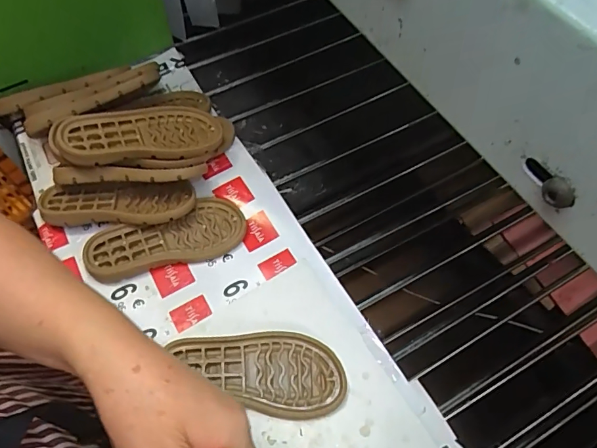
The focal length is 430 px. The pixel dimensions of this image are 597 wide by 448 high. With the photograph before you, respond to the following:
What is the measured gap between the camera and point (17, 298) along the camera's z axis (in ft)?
0.792

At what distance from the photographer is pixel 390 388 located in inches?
16.11

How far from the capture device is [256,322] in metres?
0.442

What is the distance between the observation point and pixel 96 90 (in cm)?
52.4

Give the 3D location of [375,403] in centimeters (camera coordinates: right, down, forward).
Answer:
(7.0, 16.5, 40.0)

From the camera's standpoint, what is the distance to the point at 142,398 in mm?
211

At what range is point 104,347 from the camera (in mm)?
224

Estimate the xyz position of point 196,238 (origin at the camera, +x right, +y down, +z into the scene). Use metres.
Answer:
(-0.116, 0.017, 0.485)

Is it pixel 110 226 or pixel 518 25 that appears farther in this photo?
pixel 110 226

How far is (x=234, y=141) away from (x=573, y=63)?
1.448 feet

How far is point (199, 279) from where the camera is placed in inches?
18.29

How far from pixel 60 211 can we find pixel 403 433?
0.421 m

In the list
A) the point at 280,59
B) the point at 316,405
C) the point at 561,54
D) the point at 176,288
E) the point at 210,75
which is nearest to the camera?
the point at 561,54

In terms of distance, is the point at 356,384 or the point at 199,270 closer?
the point at 356,384

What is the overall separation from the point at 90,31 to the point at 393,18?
1.693ft

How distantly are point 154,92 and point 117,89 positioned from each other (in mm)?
94

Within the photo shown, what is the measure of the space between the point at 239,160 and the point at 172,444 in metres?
0.392

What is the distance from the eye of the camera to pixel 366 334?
437mm

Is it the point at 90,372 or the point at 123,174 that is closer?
the point at 90,372

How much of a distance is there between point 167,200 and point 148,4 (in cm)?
29.6

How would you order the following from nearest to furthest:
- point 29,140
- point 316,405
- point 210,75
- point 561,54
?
point 561,54 < point 316,405 < point 29,140 < point 210,75

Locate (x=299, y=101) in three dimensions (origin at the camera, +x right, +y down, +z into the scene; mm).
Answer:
(0, -194, 683)

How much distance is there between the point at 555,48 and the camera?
167 millimetres
